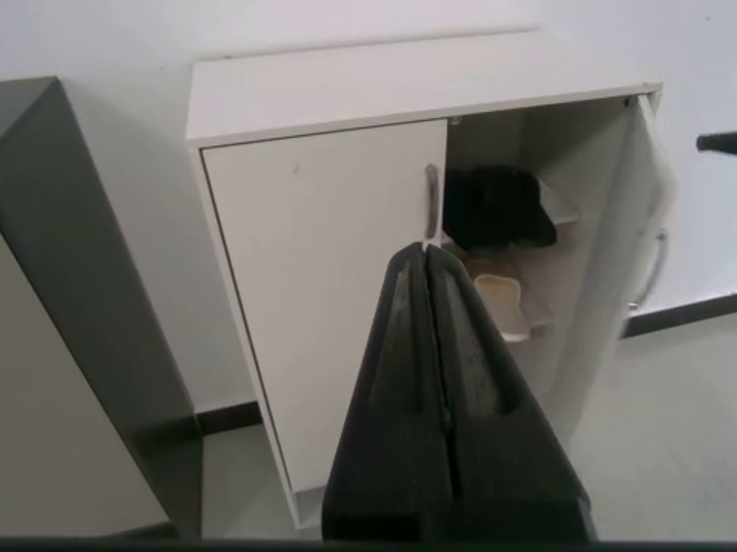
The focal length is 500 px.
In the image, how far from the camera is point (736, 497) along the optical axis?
1125 millimetres

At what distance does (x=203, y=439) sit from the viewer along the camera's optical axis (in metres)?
1.27

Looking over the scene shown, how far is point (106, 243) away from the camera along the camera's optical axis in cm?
85.2

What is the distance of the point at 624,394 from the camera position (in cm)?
130.4

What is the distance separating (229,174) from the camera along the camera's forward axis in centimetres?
57.9

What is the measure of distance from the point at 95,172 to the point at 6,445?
444 millimetres

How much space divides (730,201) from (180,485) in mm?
1496

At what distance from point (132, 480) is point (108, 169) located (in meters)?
0.53

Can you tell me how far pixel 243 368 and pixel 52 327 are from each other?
59.3cm

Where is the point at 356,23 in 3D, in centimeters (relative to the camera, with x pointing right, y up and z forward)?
(-1.8, 40.7, 81.2)

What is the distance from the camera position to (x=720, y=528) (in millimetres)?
1076

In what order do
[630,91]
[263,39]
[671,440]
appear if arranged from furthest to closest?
[671,440]
[263,39]
[630,91]

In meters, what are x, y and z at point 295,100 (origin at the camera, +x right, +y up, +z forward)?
(-0.090, 0.219, 0.630)

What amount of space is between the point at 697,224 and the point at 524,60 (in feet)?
2.88

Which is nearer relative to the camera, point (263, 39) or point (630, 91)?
point (630, 91)

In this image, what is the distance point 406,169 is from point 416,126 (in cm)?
5.5

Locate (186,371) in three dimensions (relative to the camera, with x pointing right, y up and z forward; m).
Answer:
(-0.422, -0.224, 1.177)

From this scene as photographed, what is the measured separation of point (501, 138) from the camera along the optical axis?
0.99 meters

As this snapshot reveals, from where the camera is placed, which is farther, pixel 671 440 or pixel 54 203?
pixel 671 440

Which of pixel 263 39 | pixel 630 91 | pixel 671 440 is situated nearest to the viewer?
pixel 630 91

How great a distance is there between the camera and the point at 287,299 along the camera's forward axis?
712 mm

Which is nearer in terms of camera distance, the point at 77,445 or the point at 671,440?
the point at 77,445

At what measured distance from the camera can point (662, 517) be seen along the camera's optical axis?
108.9 centimetres
